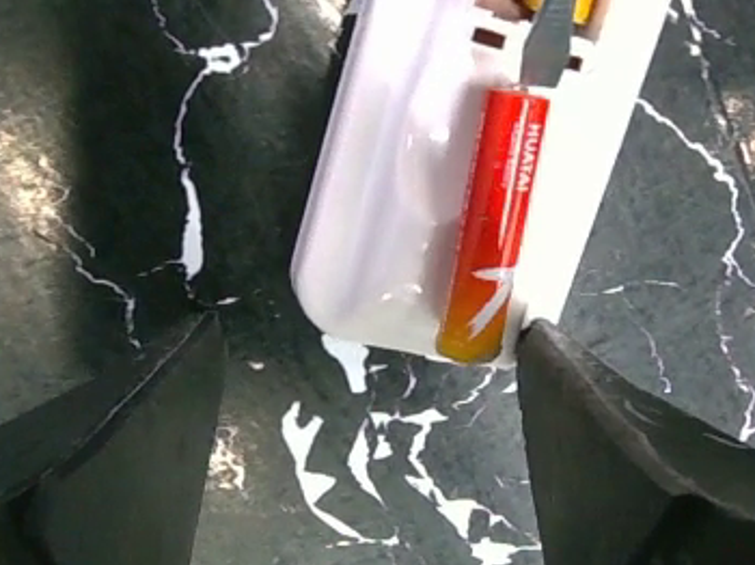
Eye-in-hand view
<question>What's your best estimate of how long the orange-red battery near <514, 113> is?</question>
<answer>1.9 inches.</answer>
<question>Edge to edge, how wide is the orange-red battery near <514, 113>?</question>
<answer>0.4 inches.</answer>
